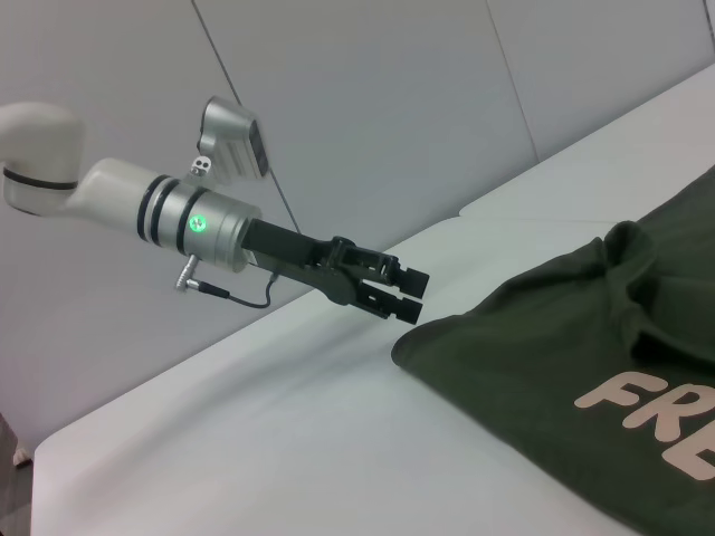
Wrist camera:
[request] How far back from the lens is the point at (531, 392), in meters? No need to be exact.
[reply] 0.44 meters
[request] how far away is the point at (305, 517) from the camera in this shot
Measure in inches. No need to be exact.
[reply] 17 inches
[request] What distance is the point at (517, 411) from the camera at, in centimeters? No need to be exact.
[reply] 43 centimeters
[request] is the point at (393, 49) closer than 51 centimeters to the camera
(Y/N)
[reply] N
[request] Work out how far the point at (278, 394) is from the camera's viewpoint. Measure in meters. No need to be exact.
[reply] 0.62 meters
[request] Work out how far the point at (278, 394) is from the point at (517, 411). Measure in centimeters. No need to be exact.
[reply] 27 centimeters
